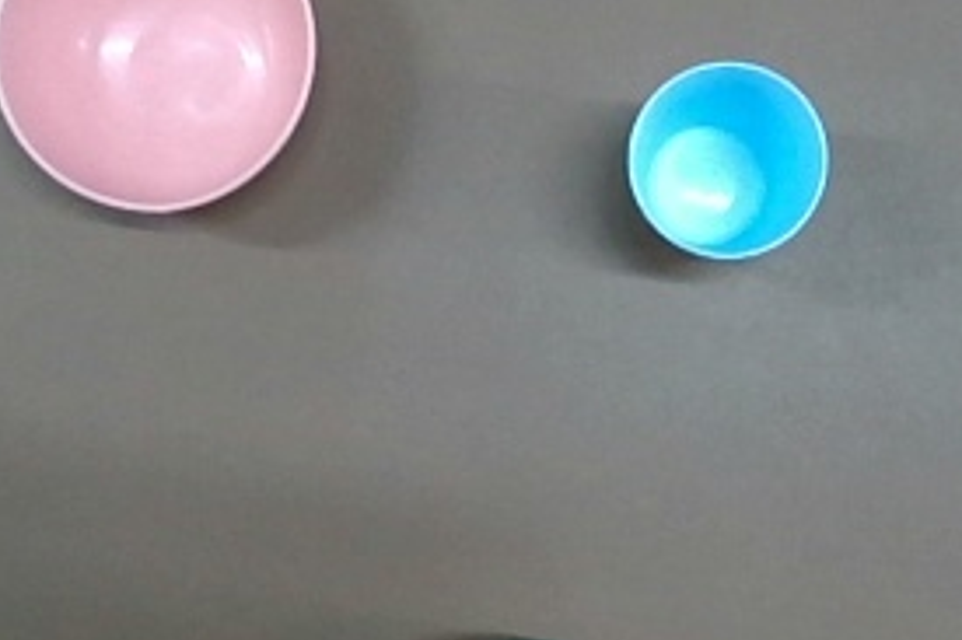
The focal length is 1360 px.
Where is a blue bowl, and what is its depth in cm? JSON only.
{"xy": [729, 148], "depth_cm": 58.9}
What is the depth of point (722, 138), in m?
0.589
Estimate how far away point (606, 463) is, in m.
0.602
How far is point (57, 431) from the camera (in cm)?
60.7
